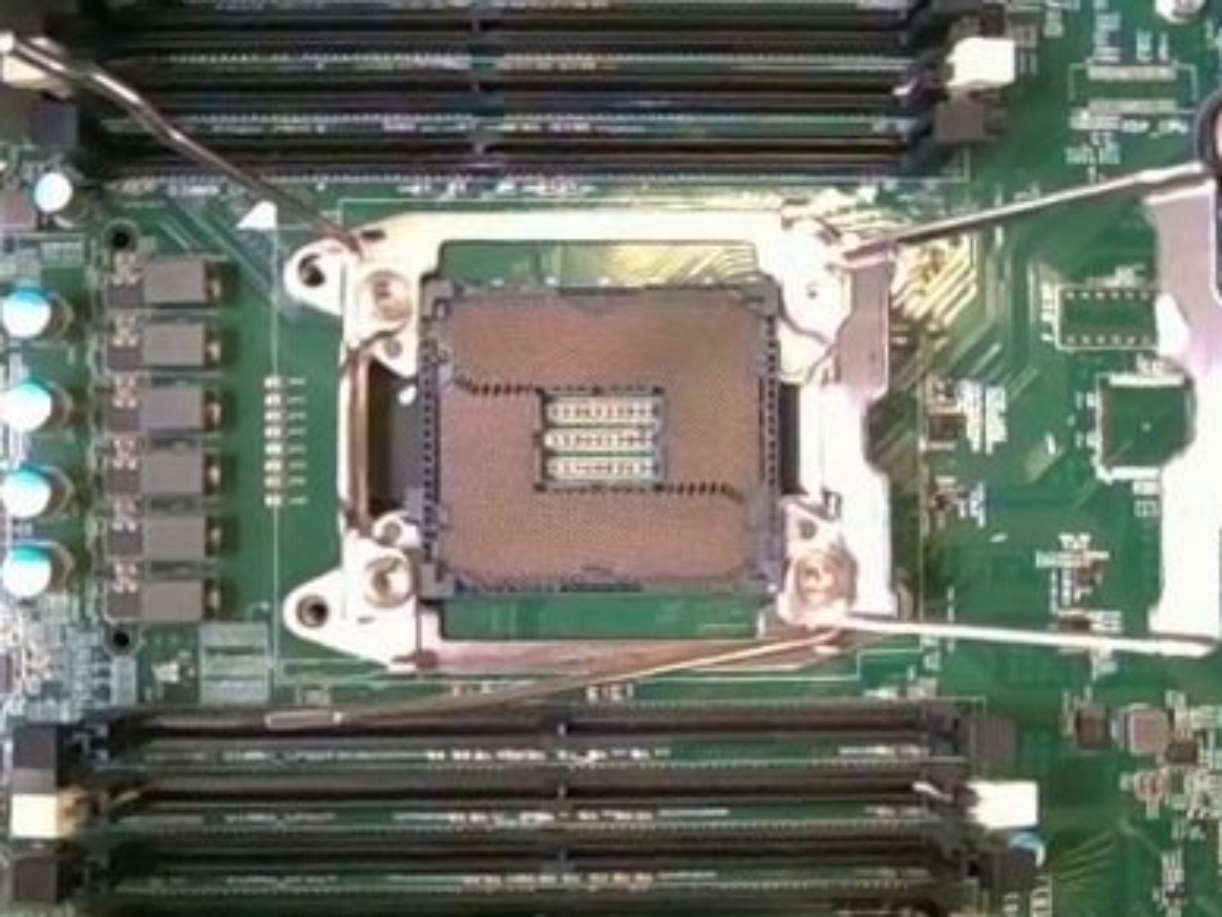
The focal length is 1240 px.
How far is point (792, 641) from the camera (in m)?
0.204
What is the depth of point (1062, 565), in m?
0.209
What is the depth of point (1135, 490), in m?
0.209
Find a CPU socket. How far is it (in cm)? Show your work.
Pixel: (650, 436)
Opposite edges: (338, 439), (867, 439)
Size in the image = 867 - 338 = 529 px
True size ≈ 8.5 cm
Depth = focal length × true size / size in the image = 1240 × 8.5 / 529 = 19.9 cm
